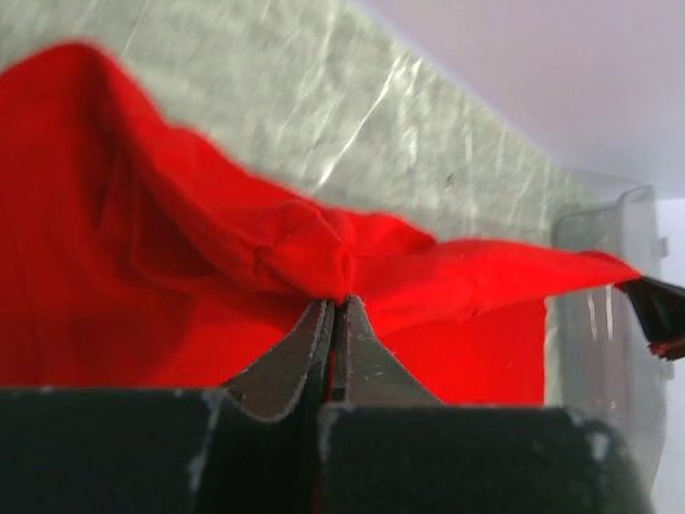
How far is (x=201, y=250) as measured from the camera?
193 millimetres

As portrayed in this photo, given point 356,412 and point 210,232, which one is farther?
point 210,232

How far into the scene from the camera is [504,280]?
1.025ft

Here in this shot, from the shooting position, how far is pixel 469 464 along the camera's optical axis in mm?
31

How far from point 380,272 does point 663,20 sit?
0.898 feet

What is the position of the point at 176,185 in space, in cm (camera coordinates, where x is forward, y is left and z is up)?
(19.3, 6.3, 2.7)

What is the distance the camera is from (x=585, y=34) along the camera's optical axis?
1.173 ft

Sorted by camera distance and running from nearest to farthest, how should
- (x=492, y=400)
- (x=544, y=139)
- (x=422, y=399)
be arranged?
(x=422, y=399), (x=492, y=400), (x=544, y=139)

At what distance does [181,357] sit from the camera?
220mm

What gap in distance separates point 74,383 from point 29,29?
0.425 ft

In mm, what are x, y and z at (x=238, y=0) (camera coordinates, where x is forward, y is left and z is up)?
(257, 53, 131)

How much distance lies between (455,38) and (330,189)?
168 millimetres

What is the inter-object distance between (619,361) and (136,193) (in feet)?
2.188

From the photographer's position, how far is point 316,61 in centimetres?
30.2

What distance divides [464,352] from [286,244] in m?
0.300

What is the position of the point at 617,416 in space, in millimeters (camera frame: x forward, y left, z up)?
(664, -367, -213)

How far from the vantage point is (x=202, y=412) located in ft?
0.117

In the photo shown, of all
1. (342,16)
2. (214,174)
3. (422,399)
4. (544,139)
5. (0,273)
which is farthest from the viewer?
(544,139)

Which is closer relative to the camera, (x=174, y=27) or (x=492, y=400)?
(x=174, y=27)

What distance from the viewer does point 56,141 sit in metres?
0.186

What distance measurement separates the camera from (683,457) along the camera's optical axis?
2.691ft

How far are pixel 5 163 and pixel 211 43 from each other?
0.113m

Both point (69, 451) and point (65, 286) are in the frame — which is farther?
point (65, 286)
